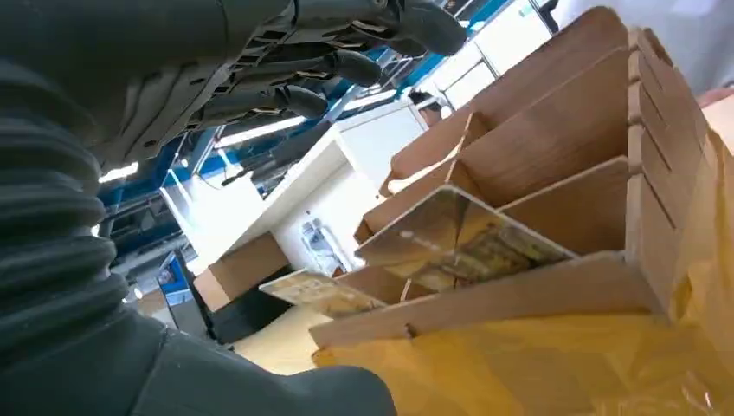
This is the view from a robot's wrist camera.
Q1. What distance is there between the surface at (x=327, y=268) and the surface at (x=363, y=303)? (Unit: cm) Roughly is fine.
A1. 71

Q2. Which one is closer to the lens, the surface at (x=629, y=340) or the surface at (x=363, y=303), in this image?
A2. surface at (x=629, y=340)

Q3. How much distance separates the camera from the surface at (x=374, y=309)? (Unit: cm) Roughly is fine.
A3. 17

